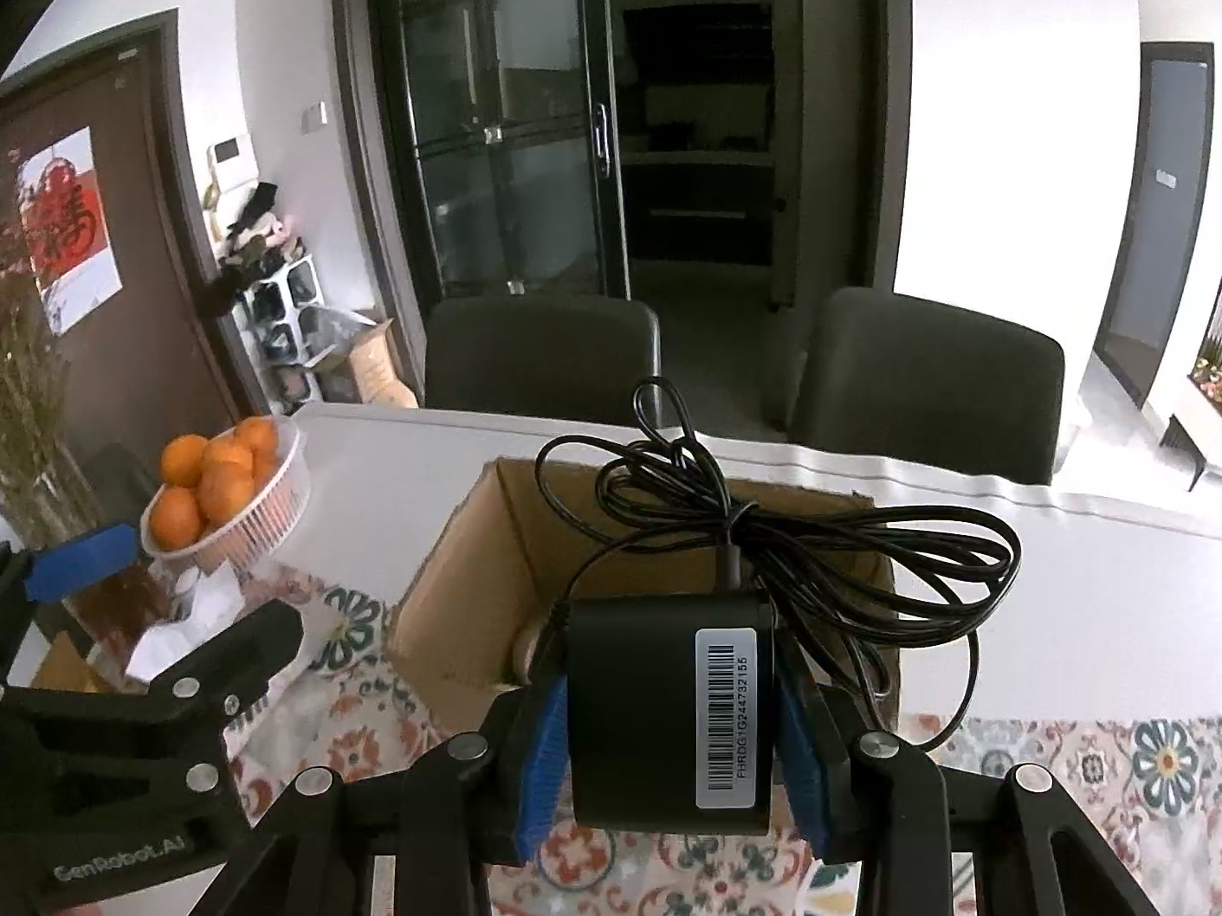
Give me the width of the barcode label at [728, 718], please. 1.2cm
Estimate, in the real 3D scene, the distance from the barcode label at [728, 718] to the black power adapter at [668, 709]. 1.2cm
